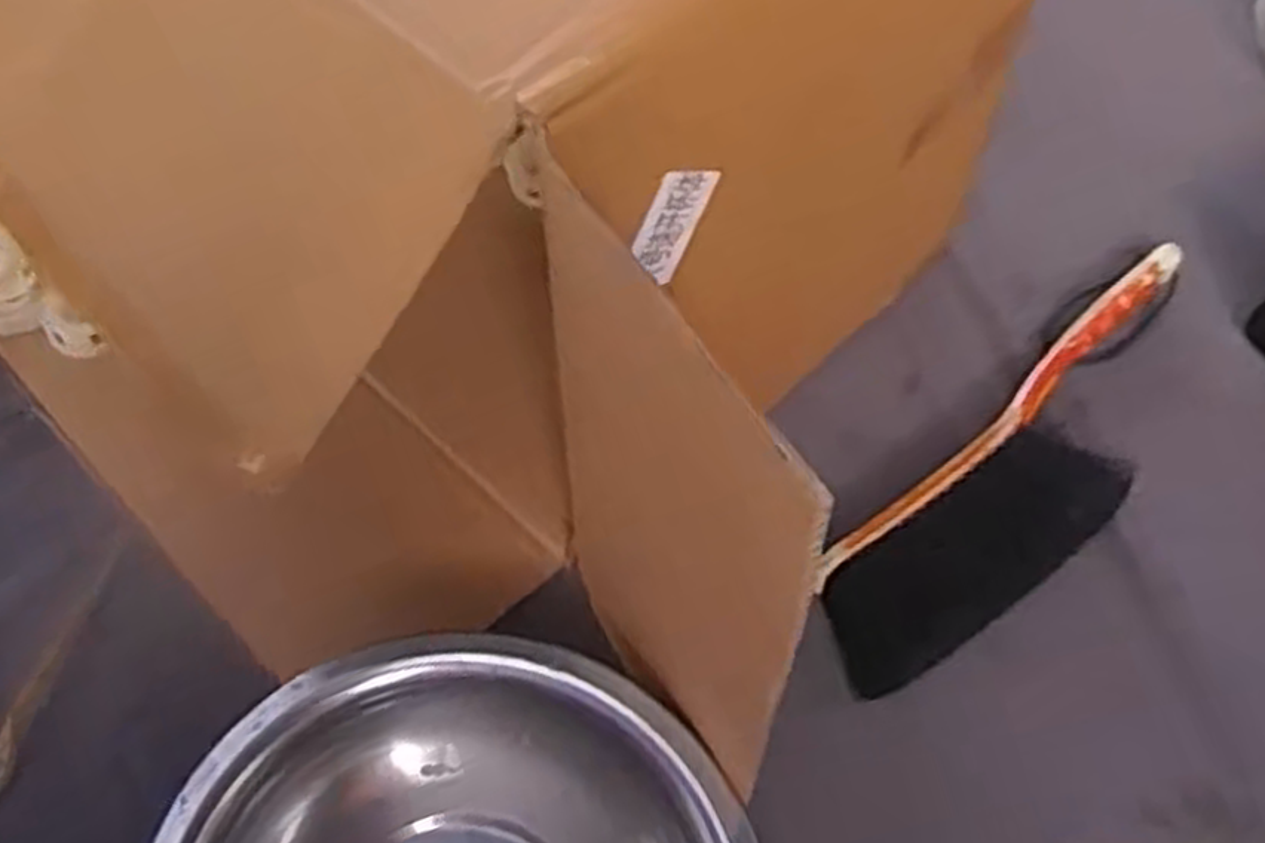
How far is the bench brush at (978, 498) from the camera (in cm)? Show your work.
Edge pixels: (821, 603), (1182, 260)
Physical size across the view ≈ 29.2 cm
Size in pixels = sqrt((1182 - 821)^2 + (603 - 260)^2) = 498 px
Focal length ≈ 1110 px
Distance from the camera = focal length * physical size / size in pixels = 1110 * 29.2 / 498 = 65.1 cm
